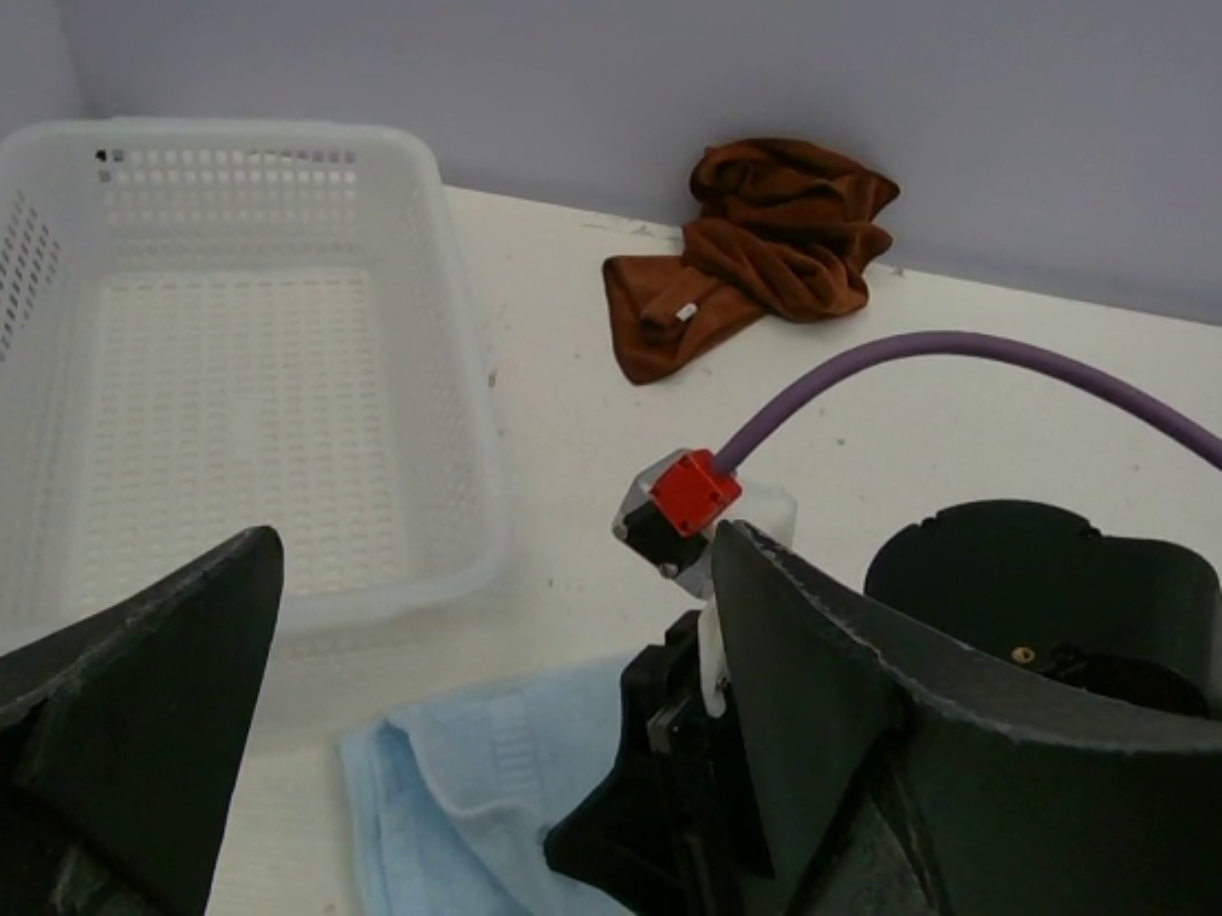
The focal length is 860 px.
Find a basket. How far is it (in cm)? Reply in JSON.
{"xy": [208, 333], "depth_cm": 57.1}
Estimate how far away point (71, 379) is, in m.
0.527
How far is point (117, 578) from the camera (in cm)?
46.2
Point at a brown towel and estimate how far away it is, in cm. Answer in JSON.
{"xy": [784, 234], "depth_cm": 68.0}
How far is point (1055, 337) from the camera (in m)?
0.737
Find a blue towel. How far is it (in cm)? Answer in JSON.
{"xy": [461, 782], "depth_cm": 42.4}
